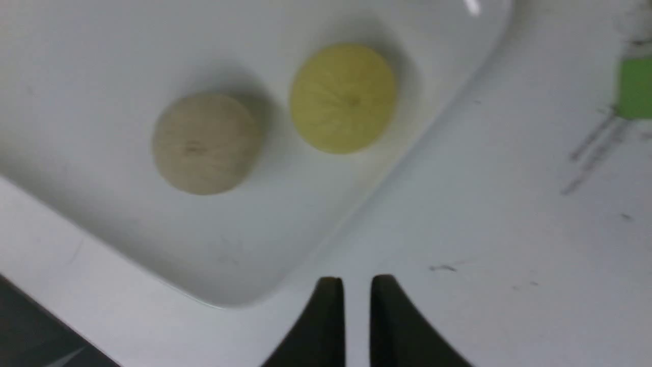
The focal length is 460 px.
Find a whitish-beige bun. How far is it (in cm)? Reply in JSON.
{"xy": [206, 144], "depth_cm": 22.2}
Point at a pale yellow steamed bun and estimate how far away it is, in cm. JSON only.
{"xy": [343, 98], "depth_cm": 22.0}
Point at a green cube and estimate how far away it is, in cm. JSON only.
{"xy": [634, 86], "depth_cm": 25.7}
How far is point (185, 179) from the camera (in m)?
0.227
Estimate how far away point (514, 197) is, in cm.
28.7
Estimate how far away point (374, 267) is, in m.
0.290
